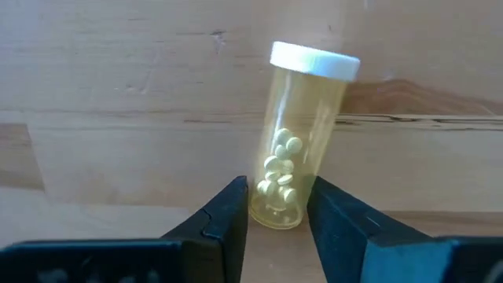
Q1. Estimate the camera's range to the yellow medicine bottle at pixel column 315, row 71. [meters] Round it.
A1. 0.08 meters.

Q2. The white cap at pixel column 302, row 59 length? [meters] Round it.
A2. It measures roughly 0.03 meters.

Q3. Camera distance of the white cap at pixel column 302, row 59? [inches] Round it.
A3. Approximately 3 inches.

